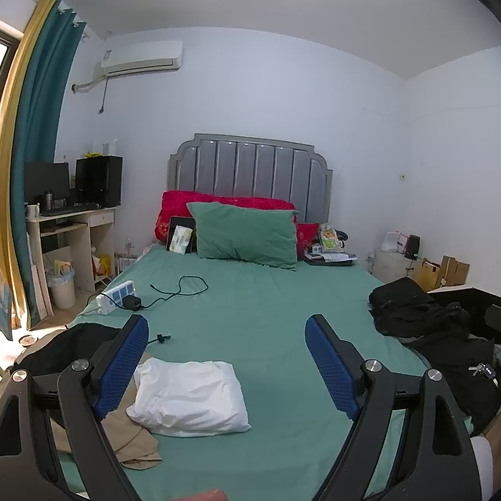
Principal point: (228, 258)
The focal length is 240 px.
Hey, could you tell me where the power strip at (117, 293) sits relative to the gripper camera? Give me x, y, z in cm, with the axes defined as x right, y down, z forward.

-39.5, 14.7, 78.6

